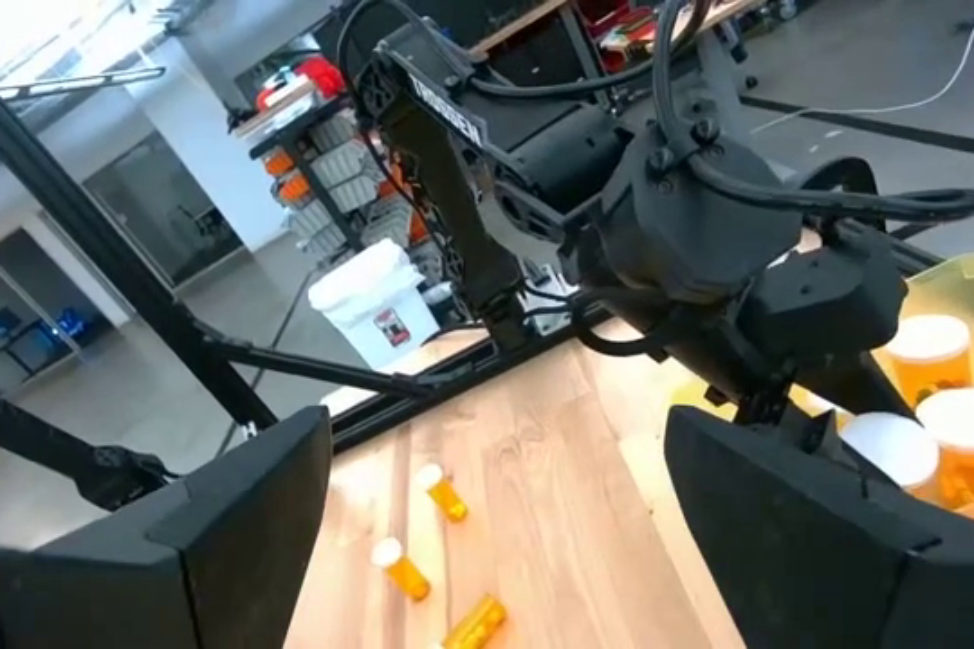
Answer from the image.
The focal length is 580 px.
Left of the end effector or right of it, where's the white cap at pixel (965, 415)? Tell me briefly.
Right for the white cap at pixel (965, 415).

Is the white cap at pixel (965, 415) beyond where the jaws end up after a 10 cm advance along their pointing direction?
Yes

